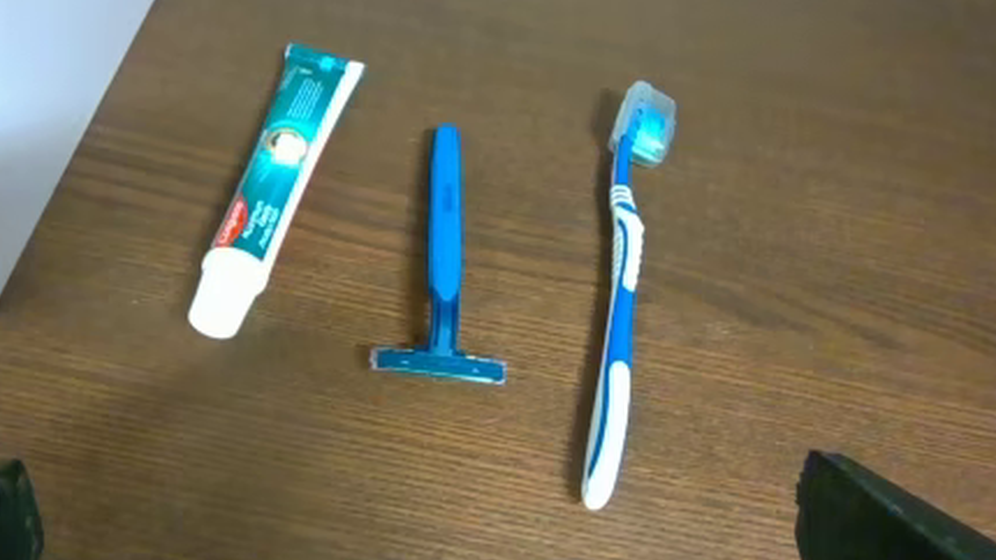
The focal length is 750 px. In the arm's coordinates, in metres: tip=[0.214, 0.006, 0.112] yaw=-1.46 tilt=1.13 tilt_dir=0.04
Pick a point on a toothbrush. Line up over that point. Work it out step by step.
Toothbrush: pixel (645, 116)
Spot straight below the gripper: below the picture
Gap right in the picture ≈ 0.120 m
Gap up in the picture ≈ 0.208 m
Picture right, in the arm's axes = (cos(yaw), sin(yaw)) = (cos(-1.46), sin(-1.46)) = (0.111, -0.994)
Picture up, in the arm's axes = (-sin(yaw), cos(yaw)) = (0.994, 0.111)
Move = gap right × picture right + gap up × picture up = 0.120 × (0.111, -0.994) + 0.208 × (0.994, 0.111) = (0.220, -0.096) m
Goal = tip + move = (0.214, 0.006) + (0.220, -0.096) = (0.434, -0.090) m
Length of the move = √(0.220² + (-0.096)²) = 0.240 m
Lined up already (within 0.02 m)? 0.240 ≥ 0.02, so no
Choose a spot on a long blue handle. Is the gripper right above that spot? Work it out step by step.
Long blue handle: pixel (443, 218)
Spot straight below the gripper: below the picture
Gap right in the picture ≈ 0.031 m
Gap up in the picture ≈ 0.140 m
Picture right, in the arm's axes = (cos(yaw), sin(yaw)) = (cos(-1.46), sin(-1.46)) = (0.111, -0.994)
Picture up, in the arm's axes = (-sin(yaw), cos(yaw)) = (0.994, 0.111)
Move = gap right × picture right + gap up × picture up = 0.031 × (0.111, -0.994) + 0.140 × (0.994, 0.111) = (0.143, -0.015) m
Goal = tip + move = (0.214, 0.006) + (0.143, -0.015) = (0.357, -0.009) m
Length of the move = √(0.143² + (-0.015)²) = 0.144 m
Lined up (within 0.02 m)? 0.144 ≥ 0.02, so no
